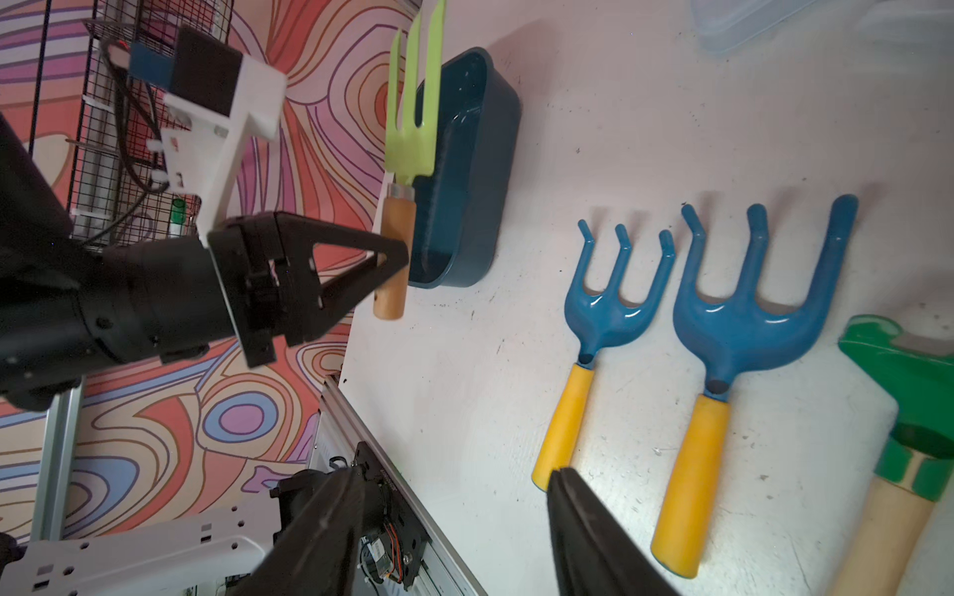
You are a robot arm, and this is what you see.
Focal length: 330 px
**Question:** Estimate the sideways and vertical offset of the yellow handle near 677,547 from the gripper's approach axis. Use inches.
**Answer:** 5.1 inches right; 5.1 inches down

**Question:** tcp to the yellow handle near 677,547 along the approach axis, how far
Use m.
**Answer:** approx. 0.057 meters

